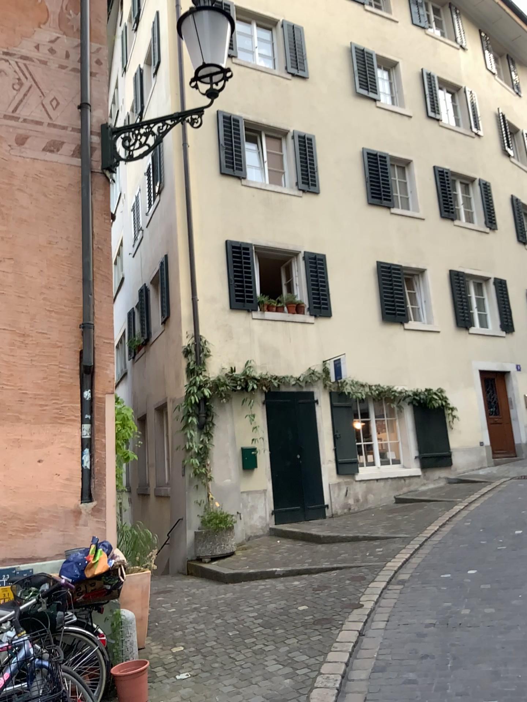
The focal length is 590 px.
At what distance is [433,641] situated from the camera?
14.1 feet

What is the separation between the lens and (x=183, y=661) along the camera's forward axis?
4469mm

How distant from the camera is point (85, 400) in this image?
14.8 ft

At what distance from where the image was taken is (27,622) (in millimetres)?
3305

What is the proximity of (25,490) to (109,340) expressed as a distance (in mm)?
1268

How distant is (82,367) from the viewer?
14.9ft

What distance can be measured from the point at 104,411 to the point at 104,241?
139 centimetres

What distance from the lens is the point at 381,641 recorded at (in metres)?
4.41

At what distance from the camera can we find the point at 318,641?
14.8 feet

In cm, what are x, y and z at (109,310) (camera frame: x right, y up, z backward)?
(-124, 31, -471)

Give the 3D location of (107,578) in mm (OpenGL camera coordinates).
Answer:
(-1052, -1534, -3936)

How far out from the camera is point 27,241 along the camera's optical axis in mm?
4508

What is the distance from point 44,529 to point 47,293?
1732 mm

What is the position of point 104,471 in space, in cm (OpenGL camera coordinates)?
(-120, -92, -442)

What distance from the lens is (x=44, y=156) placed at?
478 centimetres
